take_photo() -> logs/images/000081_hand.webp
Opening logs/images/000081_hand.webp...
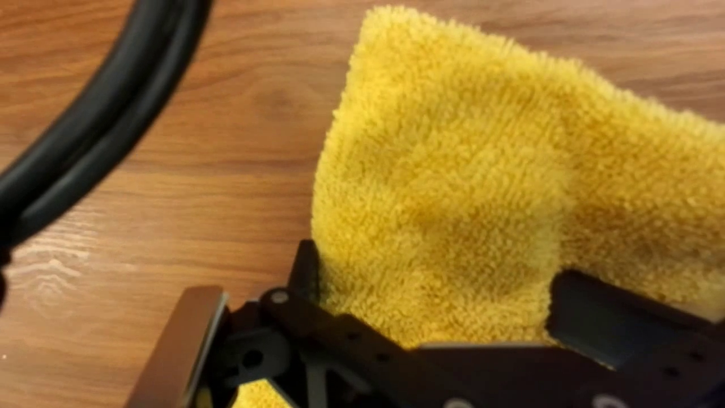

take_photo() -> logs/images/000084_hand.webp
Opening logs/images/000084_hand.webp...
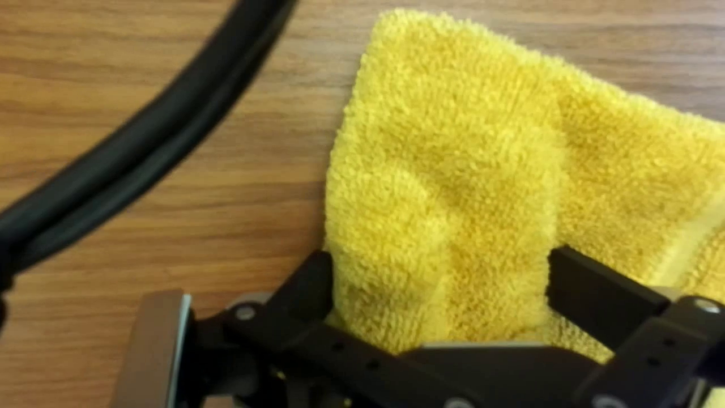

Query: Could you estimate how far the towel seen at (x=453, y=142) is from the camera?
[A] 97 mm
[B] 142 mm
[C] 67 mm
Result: B
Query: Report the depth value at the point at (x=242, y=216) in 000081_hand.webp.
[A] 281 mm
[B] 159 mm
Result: B
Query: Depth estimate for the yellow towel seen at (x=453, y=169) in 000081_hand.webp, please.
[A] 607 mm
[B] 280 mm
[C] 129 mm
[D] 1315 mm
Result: C
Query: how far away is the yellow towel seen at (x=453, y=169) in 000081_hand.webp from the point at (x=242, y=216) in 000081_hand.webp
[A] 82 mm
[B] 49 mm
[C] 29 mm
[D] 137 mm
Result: A
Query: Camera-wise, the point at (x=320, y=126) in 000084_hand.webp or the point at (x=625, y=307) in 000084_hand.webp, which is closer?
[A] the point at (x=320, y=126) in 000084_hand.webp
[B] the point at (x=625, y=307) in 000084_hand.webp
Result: B
